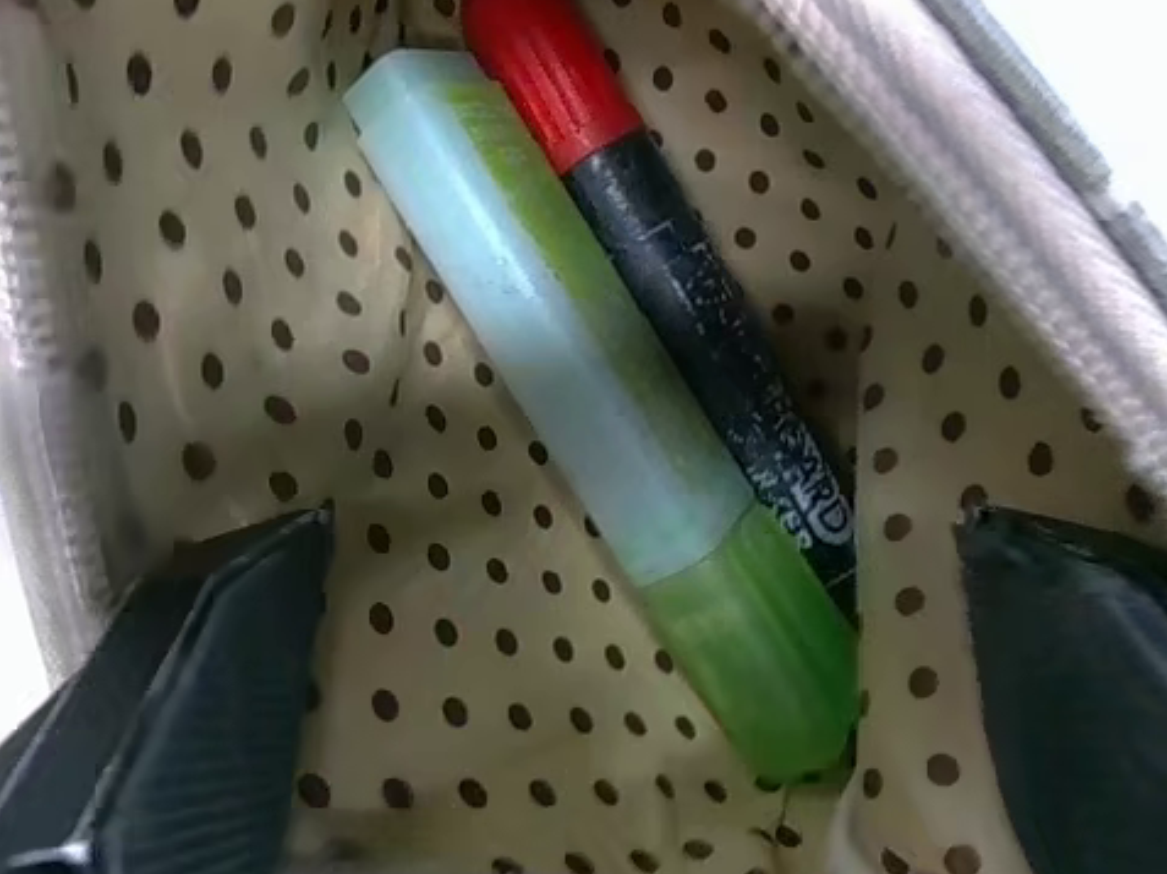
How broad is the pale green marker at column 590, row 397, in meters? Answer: 0.026 meters
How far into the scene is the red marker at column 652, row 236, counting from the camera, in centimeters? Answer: 16.8 centimeters
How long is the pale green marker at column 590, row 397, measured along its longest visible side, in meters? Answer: 0.130 meters
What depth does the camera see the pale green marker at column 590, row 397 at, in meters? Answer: 0.160 meters
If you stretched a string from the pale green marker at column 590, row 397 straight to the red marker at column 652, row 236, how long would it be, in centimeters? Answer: 3.2 centimeters
